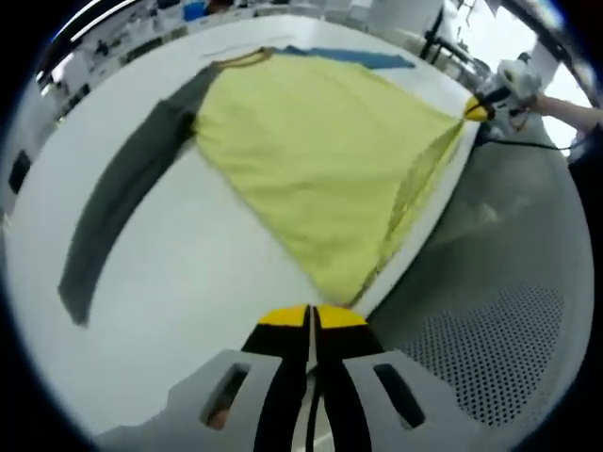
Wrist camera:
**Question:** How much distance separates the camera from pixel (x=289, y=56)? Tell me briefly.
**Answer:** Measured from the camera, pixel (x=289, y=56) is 30.9 centimetres away.

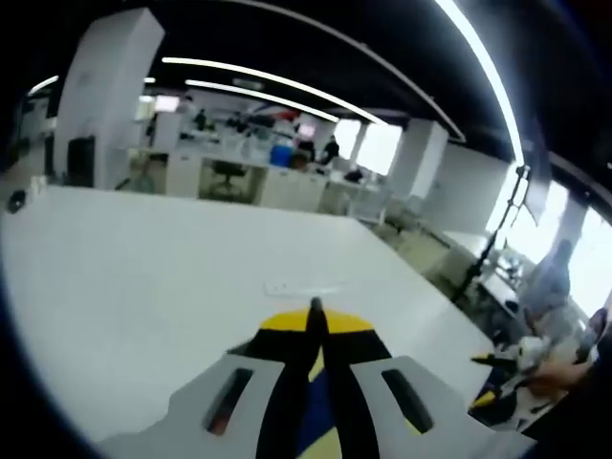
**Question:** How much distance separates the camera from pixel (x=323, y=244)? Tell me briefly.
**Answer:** Measured from the camera, pixel (x=323, y=244) is 88.4 centimetres away.

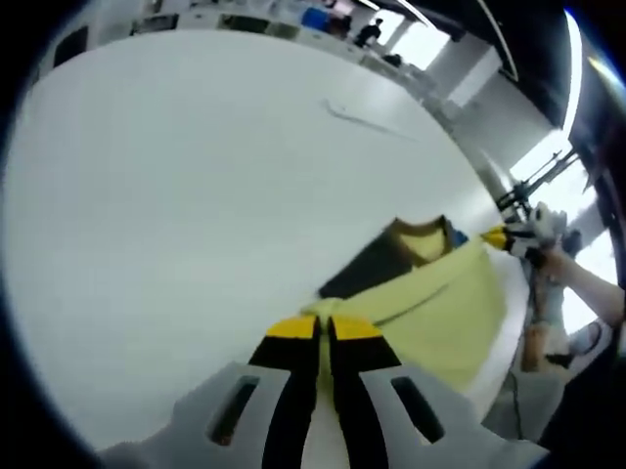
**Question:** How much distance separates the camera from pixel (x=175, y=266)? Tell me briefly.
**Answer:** Measured from the camera, pixel (x=175, y=266) is 11.2 centimetres away.

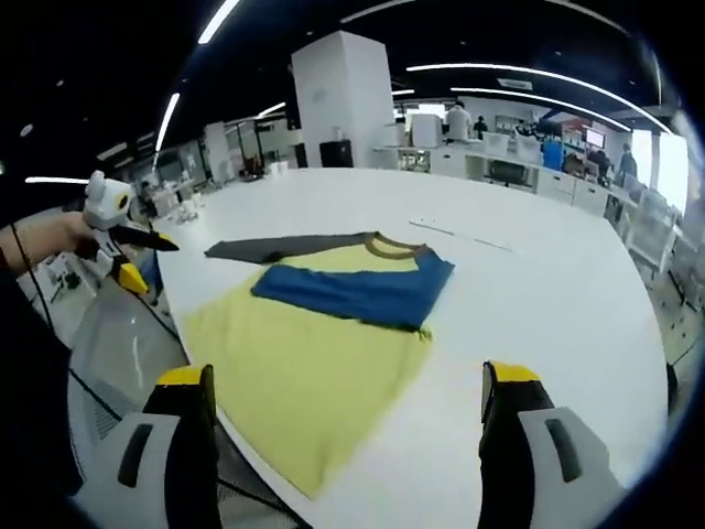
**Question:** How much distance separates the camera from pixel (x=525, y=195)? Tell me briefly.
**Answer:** Measured from the camera, pixel (x=525, y=195) is 72.4 centimetres away.

